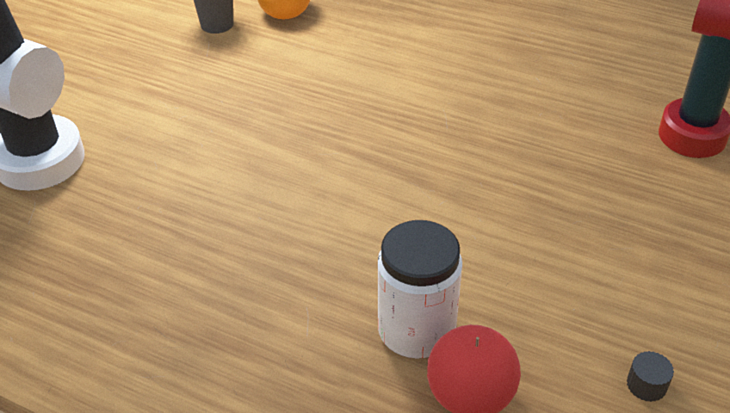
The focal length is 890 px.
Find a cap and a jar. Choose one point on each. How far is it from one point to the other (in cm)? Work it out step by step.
Cap: pixel (650, 376), depth ≈ 77.8 cm
Jar: pixel (417, 286), depth ≈ 75.6 cm
Difference in the image plane ≈ 22.0 cm
Depth difference = 77.8 − 75.6 = 2.2 cm
Total distance = √(difference in the image plane² + depth difference²) = √(22.0² + 2.2²) = 22.1 cm
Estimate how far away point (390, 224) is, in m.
0.95
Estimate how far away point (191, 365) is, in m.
0.82
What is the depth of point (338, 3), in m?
1.26
